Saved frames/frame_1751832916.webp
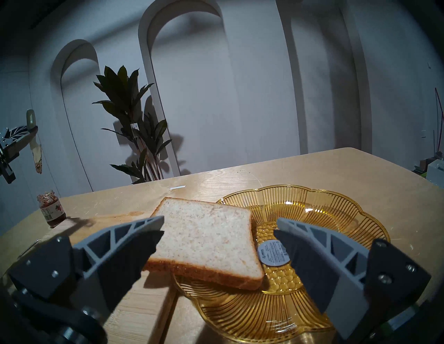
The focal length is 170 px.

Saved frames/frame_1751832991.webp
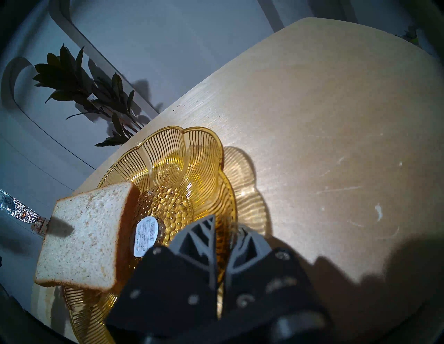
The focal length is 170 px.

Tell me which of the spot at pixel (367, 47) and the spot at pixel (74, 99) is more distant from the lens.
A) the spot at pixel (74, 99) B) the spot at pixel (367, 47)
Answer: A) the spot at pixel (74, 99)
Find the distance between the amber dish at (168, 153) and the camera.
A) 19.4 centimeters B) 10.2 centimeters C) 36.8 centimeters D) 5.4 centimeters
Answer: A) 19.4 centimeters
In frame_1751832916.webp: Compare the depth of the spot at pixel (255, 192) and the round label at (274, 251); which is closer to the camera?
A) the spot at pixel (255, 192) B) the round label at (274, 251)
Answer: B) the round label at (274, 251)
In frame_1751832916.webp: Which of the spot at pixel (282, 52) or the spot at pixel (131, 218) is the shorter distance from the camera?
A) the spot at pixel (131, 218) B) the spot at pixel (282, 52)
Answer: A) the spot at pixel (131, 218)
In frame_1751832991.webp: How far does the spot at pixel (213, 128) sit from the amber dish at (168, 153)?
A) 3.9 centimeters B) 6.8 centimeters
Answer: B) 6.8 centimeters
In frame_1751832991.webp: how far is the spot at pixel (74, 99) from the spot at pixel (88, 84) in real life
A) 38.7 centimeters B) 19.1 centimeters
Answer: B) 19.1 centimeters
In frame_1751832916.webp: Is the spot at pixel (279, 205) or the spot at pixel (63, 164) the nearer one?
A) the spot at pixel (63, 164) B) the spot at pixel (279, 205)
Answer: B) the spot at pixel (279, 205)
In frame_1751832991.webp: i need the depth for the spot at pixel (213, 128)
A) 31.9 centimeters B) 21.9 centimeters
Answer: B) 21.9 centimeters
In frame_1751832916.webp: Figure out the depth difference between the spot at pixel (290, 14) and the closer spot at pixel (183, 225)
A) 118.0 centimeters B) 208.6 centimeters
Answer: A) 118.0 centimeters
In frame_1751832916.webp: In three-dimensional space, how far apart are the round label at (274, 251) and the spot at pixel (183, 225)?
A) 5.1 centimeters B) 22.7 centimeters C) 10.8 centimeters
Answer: C) 10.8 centimeters
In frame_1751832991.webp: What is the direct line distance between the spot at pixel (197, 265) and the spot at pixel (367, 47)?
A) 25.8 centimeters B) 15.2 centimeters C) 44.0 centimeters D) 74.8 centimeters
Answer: A) 25.8 centimeters
